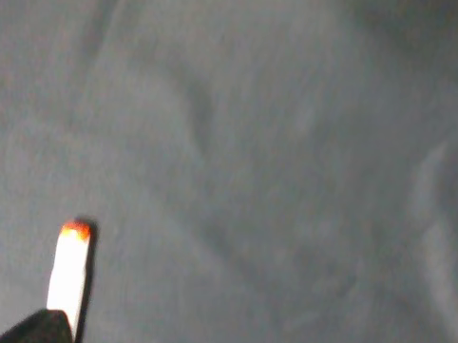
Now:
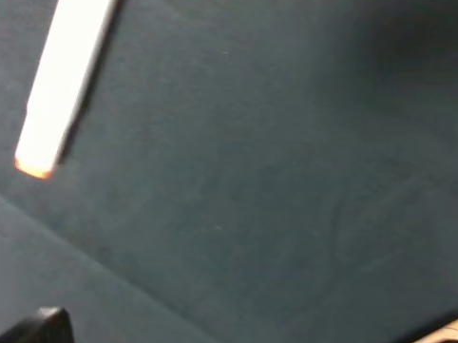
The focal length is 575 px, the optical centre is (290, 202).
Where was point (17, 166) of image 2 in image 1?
out of view
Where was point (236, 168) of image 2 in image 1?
out of view
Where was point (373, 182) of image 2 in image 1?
out of view
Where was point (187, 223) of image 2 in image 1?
out of view
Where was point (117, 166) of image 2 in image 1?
out of view
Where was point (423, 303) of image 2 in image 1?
out of view
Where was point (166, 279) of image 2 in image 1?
out of view
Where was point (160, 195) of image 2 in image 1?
out of view
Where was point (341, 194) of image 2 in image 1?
out of view
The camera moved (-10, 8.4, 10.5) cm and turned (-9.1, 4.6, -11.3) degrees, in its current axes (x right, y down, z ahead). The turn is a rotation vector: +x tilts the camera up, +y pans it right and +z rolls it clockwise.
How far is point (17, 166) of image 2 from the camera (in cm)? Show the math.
In image 1: out of view, so can't triangulate
Depth by eye: about 26.2 cm
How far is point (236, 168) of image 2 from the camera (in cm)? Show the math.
In image 1: out of view, so can't triangulate
Depth by eye: about 25.4 cm
